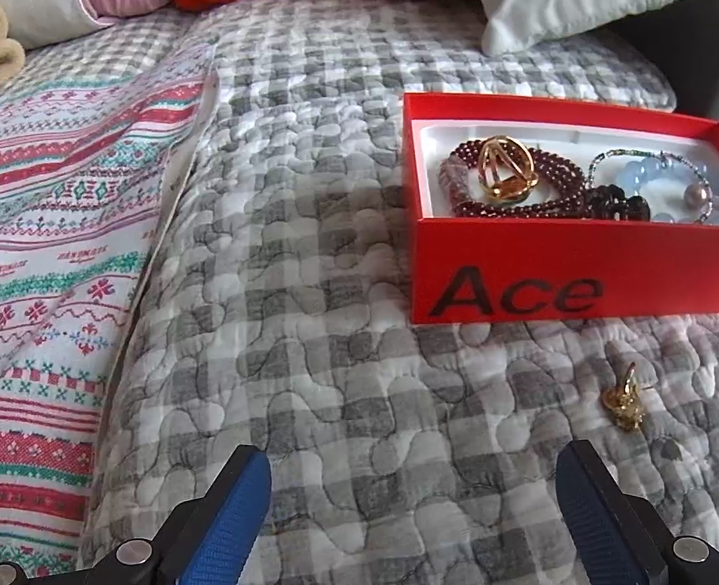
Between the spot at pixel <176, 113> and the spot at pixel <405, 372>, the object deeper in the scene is the spot at pixel <176, 113>.
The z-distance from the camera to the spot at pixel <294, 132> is 31.3 cm.
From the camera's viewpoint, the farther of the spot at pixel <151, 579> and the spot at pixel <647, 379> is the spot at pixel <647, 379>.
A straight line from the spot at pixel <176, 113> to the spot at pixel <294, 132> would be 14.2 cm long.
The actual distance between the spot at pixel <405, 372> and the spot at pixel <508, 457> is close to 5.1 cm.
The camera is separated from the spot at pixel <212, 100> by 37.6 cm.
